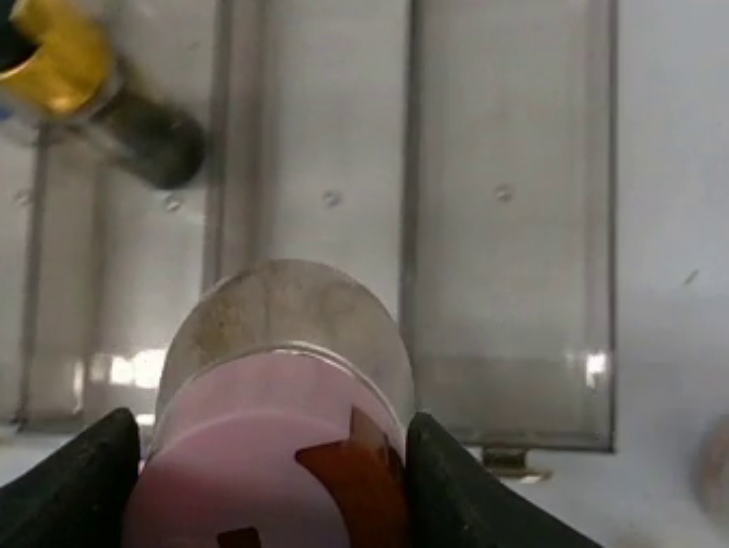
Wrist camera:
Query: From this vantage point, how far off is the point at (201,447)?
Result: Roughly 119 mm from the viewpoint.
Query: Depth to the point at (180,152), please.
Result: That's 386 mm.
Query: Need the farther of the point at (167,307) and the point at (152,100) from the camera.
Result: The point at (167,307) is deeper.
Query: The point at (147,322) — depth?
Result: That's 405 mm.
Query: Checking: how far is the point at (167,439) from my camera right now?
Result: I'd estimate 123 mm.
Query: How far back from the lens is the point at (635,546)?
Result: Roughly 369 mm from the viewpoint.
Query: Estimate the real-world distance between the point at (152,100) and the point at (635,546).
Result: Close to 281 mm.
